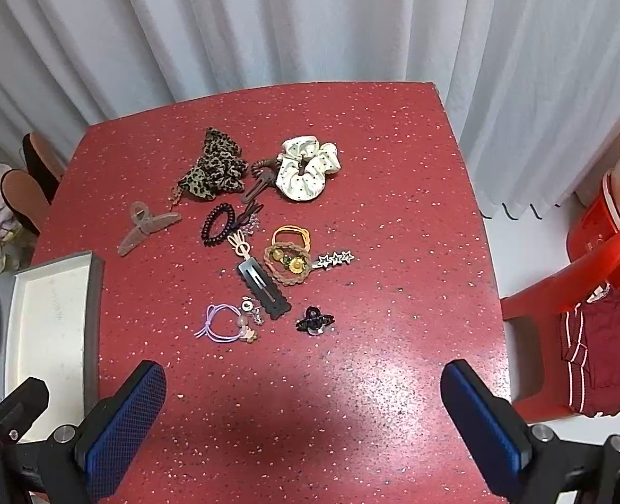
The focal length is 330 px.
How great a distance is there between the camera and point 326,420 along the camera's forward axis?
0.317 metres

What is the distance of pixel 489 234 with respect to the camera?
103.2 cm

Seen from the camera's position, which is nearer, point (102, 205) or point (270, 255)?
point (270, 255)

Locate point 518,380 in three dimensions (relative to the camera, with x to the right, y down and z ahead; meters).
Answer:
(0.662, 0.390, 0.817)

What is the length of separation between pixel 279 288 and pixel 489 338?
0.263 meters

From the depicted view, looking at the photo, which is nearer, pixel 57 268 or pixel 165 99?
pixel 57 268

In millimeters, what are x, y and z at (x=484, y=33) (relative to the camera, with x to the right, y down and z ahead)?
(328, -416, 447)

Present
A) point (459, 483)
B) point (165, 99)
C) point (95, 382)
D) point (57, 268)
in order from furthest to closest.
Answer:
point (165, 99) > point (57, 268) > point (95, 382) > point (459, 483)

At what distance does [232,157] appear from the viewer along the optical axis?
437mm

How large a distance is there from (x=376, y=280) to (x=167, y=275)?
272 mm

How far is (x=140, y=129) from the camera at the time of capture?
1.841 ft

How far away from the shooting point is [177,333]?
37.3cm

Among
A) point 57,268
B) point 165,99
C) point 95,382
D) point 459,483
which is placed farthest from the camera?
point 165,99

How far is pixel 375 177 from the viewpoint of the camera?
0.451 meters

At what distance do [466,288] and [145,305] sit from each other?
415 millimetres

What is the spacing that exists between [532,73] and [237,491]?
2.895 feet

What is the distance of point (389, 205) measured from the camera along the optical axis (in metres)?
0.429

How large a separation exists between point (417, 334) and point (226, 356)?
222 millimetres

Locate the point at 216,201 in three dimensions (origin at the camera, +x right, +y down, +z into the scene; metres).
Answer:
(-0.135, -0.074, 0.455)

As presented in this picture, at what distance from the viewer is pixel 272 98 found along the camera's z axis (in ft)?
1.806

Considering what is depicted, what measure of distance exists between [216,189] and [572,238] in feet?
3.919

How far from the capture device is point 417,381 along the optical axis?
12.89 inches

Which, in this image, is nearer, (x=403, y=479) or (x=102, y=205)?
(x=403, y=479)
